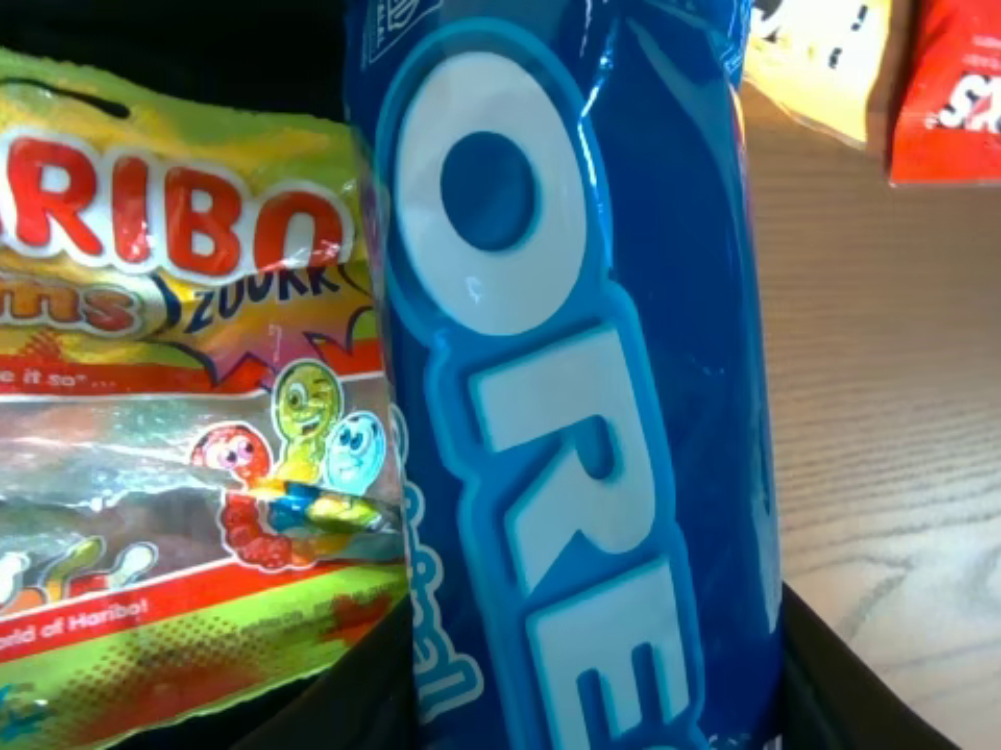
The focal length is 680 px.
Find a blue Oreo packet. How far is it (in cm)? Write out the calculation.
Location: (543, 113)
Endpoints: (396, 382), (762, 362)
Span in pixels = sqrt((762 - 396)^2 + (382 - 362)^2) = 367 px
True span ≈ 4.0 cm
Depth = focal length * true span / span in pixels = 680 * 4.0 / 367 = 7.4 cm
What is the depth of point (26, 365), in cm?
12.9
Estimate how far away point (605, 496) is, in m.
0.07
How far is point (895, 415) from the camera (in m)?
0.29
